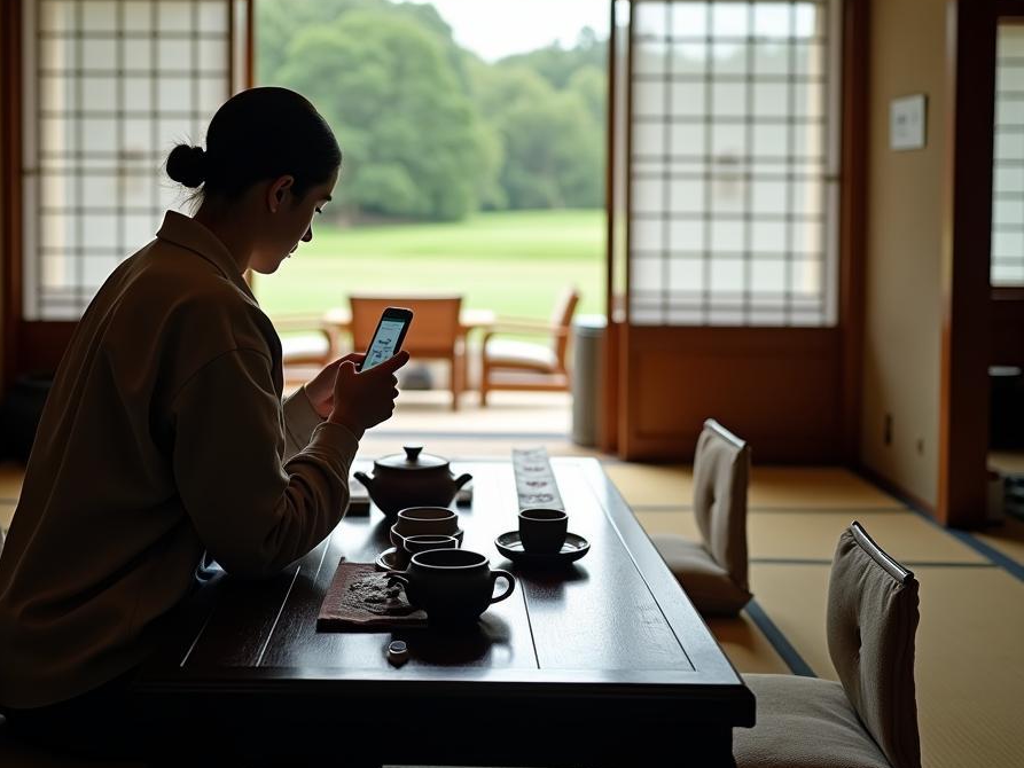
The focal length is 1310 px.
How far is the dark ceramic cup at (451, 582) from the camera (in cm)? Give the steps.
Opposite edges: (387, 581), (516, 582)
Physical span ~ 16.2 cm
Apparent span = sqrt((516 - 387)**2 + (582 - 581)**2) = 129 px
Depth = focal length * physical span / apparent span = 1310 * 16.2 / 129 = 164.5 cm
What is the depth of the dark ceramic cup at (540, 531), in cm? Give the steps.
Opposite edges: (518, 530), (567, 530)
Physical span ~ 7.4 cm
Apparent span = 567 - 518 = 49 px
Depth = focal length * physical span / apparent span = 1310 * 7.4 / 49 = 197.8 cm
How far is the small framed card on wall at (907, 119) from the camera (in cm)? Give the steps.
Opposite edges: (907, 95), (907, 151)
Physical span ~ 21.9 cm
Apparent span = 151 - 95 = 56 px
Depth = focal length * physical span / apparent span = 1310 * 21.9 / 56 = 512.3 cm
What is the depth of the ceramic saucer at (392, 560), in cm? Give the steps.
Opposite edges: (374, 559), (409, 559)
Physical span ~ 5.1 cm
Apparent span = 409 - 374 = 35 px
Depth = focal length * physical span / apparent span = 1310 * 5.1 / 35 = 190.9 cm
